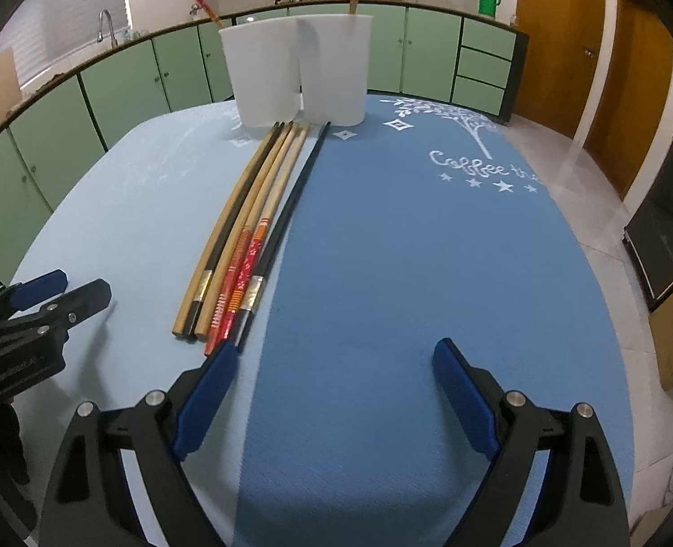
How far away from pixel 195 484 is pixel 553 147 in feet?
8.048

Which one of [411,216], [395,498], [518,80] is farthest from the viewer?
[518,80]

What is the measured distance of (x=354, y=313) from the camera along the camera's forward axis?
0.435 ft

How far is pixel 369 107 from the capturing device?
292 mm

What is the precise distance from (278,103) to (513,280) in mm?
268

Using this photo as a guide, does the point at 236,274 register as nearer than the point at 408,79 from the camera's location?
Yes

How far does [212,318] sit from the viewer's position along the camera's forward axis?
128 mm

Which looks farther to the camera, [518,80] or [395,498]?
[518,80]

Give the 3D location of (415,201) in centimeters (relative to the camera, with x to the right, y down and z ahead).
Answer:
(5.6, -5.0, 18.3)

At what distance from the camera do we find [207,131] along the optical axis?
272 mm

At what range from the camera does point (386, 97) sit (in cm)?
31.7

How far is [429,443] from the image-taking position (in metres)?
0.094

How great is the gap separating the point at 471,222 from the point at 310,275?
11.5 centimetres

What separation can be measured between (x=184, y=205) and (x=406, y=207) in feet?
0.548

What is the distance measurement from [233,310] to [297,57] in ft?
0.773

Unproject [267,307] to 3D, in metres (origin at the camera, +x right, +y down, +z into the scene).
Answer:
(-0.035, 0.017, 0.135)

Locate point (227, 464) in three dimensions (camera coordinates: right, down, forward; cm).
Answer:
(-4.6, 8.0, 8.8)

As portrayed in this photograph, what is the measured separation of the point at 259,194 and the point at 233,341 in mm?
106

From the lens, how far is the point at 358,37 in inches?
6.97

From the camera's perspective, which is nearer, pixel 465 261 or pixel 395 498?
pixel 395 498

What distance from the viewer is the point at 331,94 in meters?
0.230

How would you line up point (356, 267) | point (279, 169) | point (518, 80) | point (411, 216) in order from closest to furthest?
point (356, 267) → point (411, 216) → point (279, 169) → point (518, 80)

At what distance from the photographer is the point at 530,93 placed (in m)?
1.583
